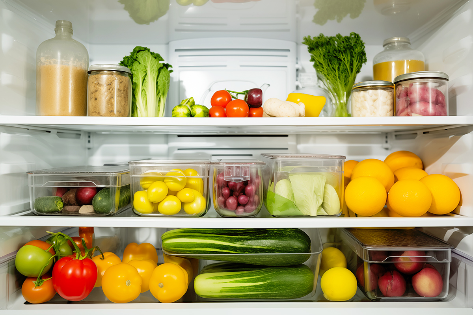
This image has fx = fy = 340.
Range to the glass jar with metal lid @ x=421, y=94? Reply in plain English.

About 22.7in from the camera.

How far is the clear food box @ x=399, y=264 from me, looking through this camera? Reply in plain English.

Close to 23.1in.

Judging from the image, how far is the container lid @ x=300, y=156 from the cucumber @ x=239, y=245? Reply in plain English.

They're about 7.6in apart.

What depth does the camera see the glass bottle @ x=61, y=75 at? Reply in plain English.

The glass bottle @ x=61, y=75 sits about 23.5in away.

Depth of the cucumber @ x=239, y=245 from the viewer? Reply in plain English.

Roughly 23.7in.

For my depth test, please say which of the container lid @ x=300, y=156 and the surface at x=135, y=140 is the farther object. Reply in plain English.

That would be the surface at x=135, y=140.

What depth would a depth sensor at the camera report for the surface at x=467, y=162? Reply in plain English.

Around 23.4in.

